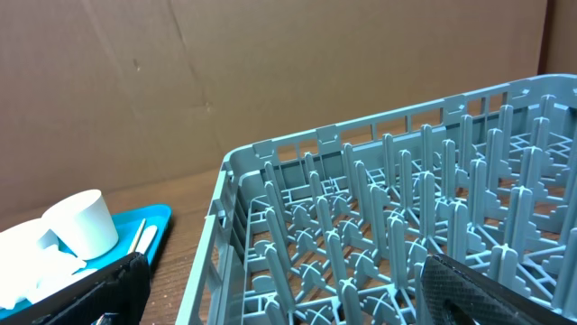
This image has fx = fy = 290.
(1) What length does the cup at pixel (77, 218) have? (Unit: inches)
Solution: approx. 3.9 inches
